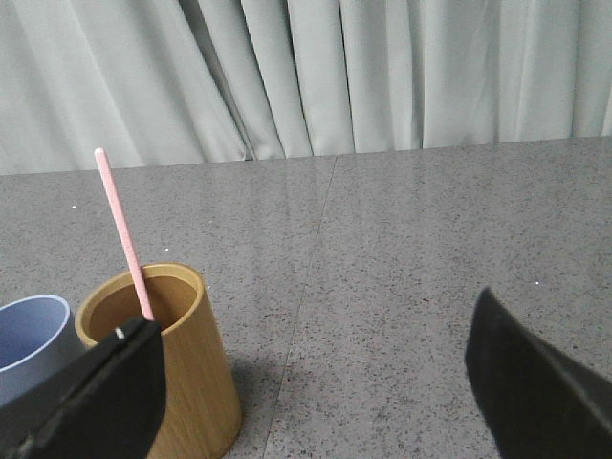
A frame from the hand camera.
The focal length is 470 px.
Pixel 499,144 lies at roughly 73 cm from the camera.
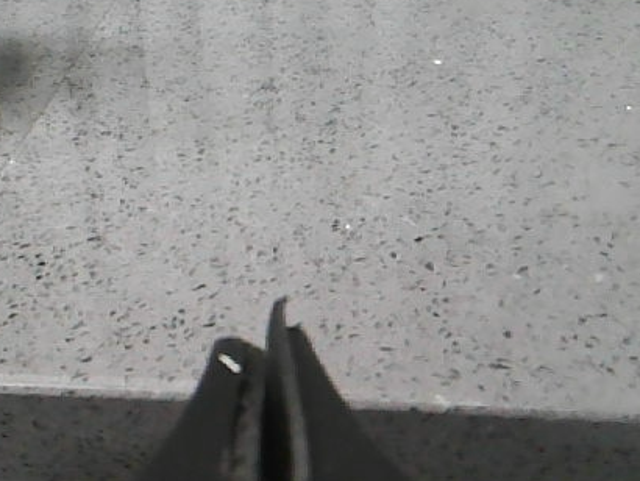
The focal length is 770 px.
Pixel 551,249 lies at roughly 21 cm from the camera.
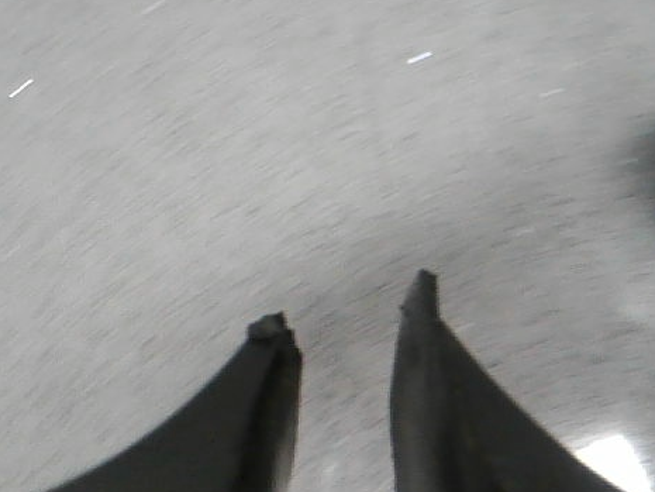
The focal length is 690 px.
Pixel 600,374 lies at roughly 32 cm from the camera.
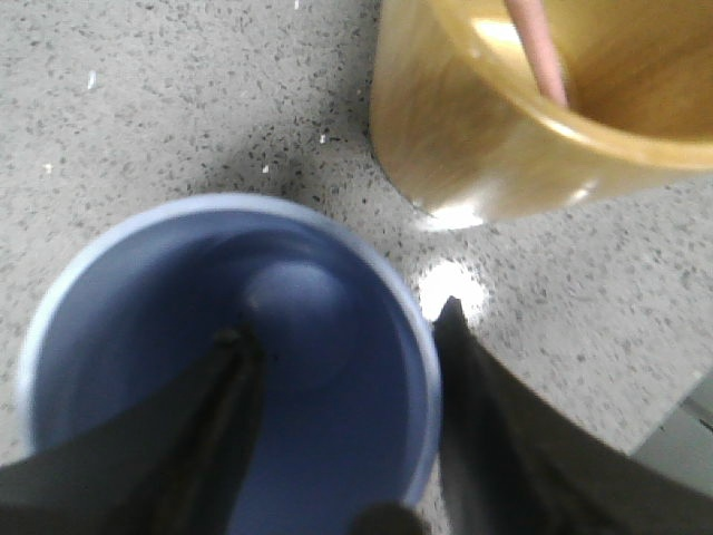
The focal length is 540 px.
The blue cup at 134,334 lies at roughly 13 cm from the camera.
